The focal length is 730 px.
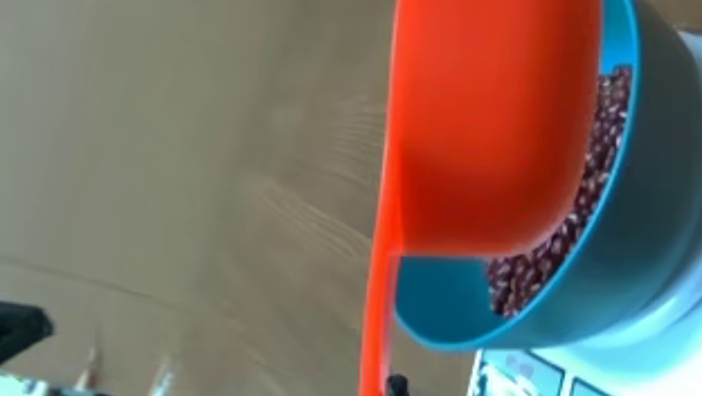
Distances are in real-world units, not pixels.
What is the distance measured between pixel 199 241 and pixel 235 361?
0.299m

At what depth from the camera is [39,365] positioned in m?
1.041

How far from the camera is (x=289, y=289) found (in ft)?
2.432

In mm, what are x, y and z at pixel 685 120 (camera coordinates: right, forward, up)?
(111, 236, 26)

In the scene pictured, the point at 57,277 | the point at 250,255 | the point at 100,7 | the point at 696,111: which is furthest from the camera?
the point at 57,277

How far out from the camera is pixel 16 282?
1013 millimetres

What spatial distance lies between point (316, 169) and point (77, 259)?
17.27 inches

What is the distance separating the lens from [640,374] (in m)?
0.286

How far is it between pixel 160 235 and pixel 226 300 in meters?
0.190

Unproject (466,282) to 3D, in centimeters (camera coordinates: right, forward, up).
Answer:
(5.5, 34.5, -4.0)

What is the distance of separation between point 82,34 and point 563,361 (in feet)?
2.700

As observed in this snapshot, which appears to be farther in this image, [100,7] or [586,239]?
[100,7]

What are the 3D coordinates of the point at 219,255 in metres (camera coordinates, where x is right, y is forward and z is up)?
(-0.177, 1.014, -0.078)

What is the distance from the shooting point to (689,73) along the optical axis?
245 millimetres

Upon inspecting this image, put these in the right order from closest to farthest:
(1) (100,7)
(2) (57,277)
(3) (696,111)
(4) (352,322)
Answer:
(3) (696,111)
(4) (352,322)
(1) (100,7)
(2) (57,277)

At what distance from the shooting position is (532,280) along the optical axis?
0.309 meters

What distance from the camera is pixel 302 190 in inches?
31.15

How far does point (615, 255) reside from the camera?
0.232 meters

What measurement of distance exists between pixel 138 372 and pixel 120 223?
0.723ft

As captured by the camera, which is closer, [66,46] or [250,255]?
[250,255]

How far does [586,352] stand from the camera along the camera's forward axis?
0.315m

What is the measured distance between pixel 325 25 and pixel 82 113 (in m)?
0.346
